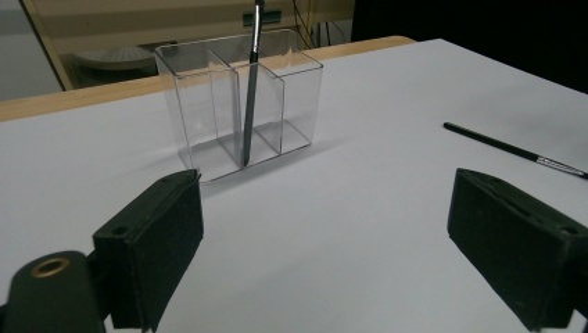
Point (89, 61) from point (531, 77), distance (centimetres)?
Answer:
About 191 centimetres, straight-line.
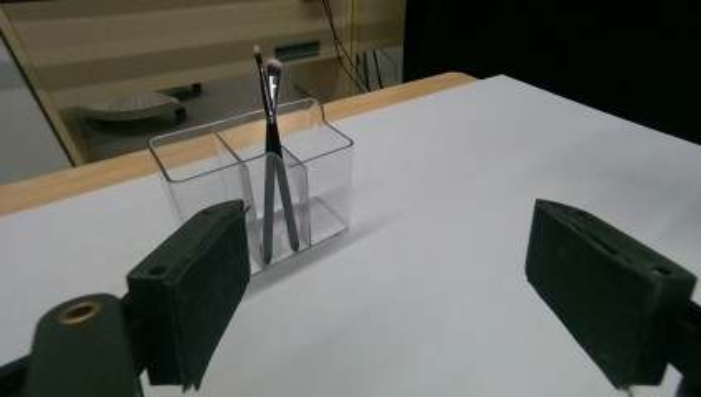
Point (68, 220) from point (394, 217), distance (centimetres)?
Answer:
About 29 centimetres, straight-line.
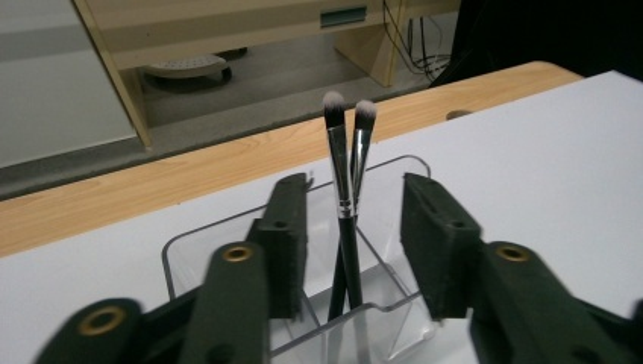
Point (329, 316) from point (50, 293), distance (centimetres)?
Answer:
About 20 centimetres, straight-line.
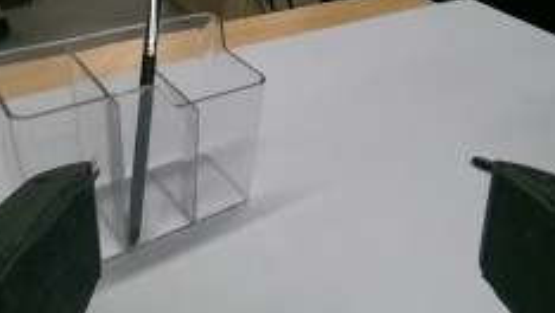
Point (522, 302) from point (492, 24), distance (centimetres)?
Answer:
About 59 centimetres, straight-line.
